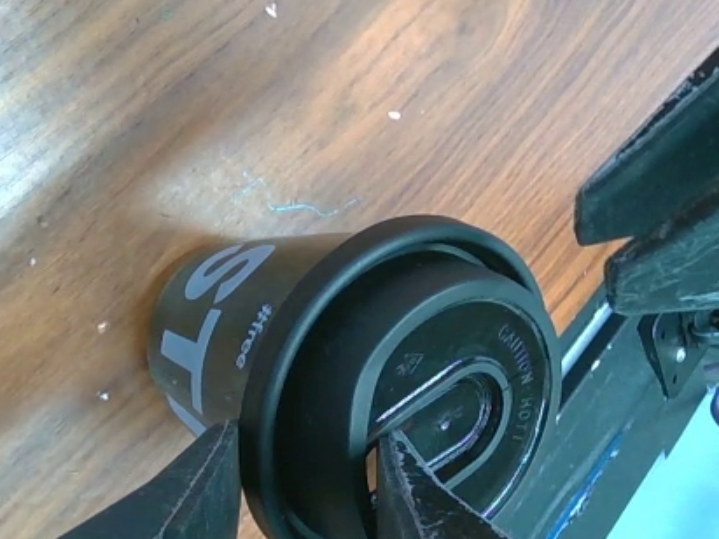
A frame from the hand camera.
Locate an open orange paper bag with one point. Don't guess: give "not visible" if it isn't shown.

not visible

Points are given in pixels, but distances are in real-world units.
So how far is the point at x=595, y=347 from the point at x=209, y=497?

Around 33.8cm.

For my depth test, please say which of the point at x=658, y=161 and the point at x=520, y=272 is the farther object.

The point at x=520, y=272.

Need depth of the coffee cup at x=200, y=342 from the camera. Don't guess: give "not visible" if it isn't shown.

Around 17.8cm.

